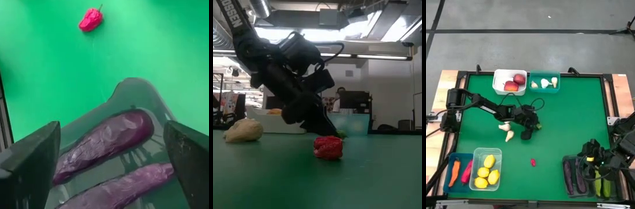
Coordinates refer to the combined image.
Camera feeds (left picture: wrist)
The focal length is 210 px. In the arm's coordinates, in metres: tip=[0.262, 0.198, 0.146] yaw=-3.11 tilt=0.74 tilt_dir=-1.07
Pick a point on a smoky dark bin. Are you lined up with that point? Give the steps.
Smoky dark bin: at (140, 95)
Spot straight below the gripper: (156, 143)
Gap right in the picture ≈ -0.006 m
Gap up in the picture ≈ 0.046 m
Picture right, in the arm's axes = (cos(yaw), sin(yaw)) = (cos(-3.11), sin(-3.11)) = (-1.000, -0.032)
Picture up, in the arm's axes = (-sin(yaw), cos(yaw)) = (0.032, -1.000)
Move = gap right · picture right + gap up · picture up = -0.006 · (-1.000, -0.032) + 0.046 · (0.032, -1.000) = (0.007, -0.046) m
Target = tip + move = (0.262, 0.198) + (0.007, -0.046) = (0.269, 0.152) m
Length of the move = √(0.007² + (-0.046)²) = 0.047 m
Lined up (within 0.02 m)? 0.047 ≥ 0.02, so no
